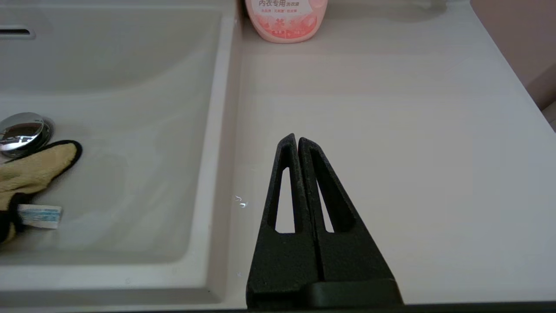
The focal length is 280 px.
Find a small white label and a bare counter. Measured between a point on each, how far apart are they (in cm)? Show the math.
Small white label: at (41, 216), depth ≈ 32.2 cm
Bare counter: at (391, 131), depth ≈ 32.4 cm
Difference across the image ≈ 42.0 cm
Depth difference = 32.4 - 32.2 = 0.2 cm
Straight-line distance = √(difference across the image² + depth difference²) = √(42.0² + 0.2²) = 42.0 cm
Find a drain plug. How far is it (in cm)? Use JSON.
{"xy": [21, 131], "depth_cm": 37.9}
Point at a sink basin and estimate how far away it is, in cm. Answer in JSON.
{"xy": [130, 87], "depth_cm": 41.0}
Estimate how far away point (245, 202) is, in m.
0.281
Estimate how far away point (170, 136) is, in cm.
35.1
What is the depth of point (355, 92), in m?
0.354
